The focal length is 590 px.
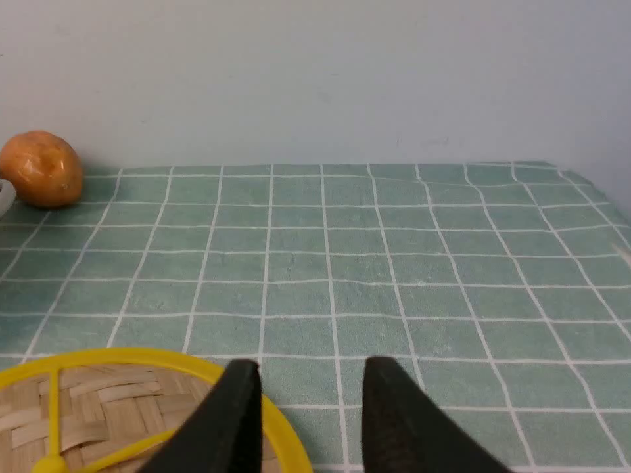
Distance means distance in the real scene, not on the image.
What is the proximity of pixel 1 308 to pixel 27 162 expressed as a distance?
13.1 centimetres

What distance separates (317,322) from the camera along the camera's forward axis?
14.60 inches

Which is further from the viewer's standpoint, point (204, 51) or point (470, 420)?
point (204, 51)

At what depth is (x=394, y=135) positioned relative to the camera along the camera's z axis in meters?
0.56

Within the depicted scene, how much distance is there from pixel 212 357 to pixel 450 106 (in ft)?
1.08

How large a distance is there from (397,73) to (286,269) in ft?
0.70

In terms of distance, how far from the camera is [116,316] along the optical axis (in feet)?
1.21

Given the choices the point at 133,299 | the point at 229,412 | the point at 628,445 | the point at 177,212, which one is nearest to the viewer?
the point at 229,412

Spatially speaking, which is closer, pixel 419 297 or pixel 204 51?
pixel 419 297

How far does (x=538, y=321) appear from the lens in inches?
14.96

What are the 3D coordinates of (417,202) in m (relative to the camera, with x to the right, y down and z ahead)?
(0.088, -0.030, 0.517)

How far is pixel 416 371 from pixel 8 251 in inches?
12.02

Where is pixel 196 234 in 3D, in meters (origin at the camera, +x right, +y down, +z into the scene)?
(-0.093, -0.002, 0.463)

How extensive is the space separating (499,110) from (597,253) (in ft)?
0.55

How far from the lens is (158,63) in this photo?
1.675 feet

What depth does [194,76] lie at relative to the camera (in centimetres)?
51.9

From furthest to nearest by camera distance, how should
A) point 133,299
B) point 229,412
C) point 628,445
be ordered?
point 133,299, point 628,445, point 229,412

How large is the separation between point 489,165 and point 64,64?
394 mm

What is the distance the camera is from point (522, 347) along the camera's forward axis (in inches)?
14.10

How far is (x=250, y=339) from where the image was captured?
35.4 cm

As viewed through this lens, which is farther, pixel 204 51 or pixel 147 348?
pixel 204 51

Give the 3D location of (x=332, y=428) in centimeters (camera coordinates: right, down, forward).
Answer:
(0.9, 9.6, 29.6)

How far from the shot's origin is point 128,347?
0.33m
